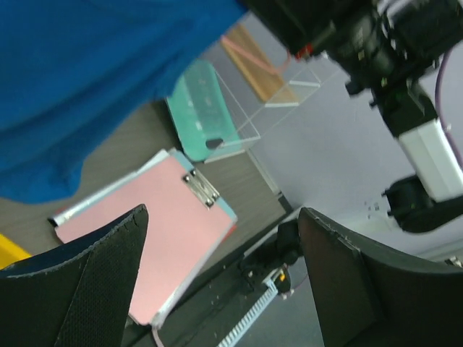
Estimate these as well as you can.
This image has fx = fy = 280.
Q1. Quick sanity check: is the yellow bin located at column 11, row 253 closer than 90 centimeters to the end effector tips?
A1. Yes.

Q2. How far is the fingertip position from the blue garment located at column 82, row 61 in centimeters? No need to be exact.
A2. 26 centimeters.

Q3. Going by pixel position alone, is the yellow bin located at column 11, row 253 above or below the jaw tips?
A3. Below.

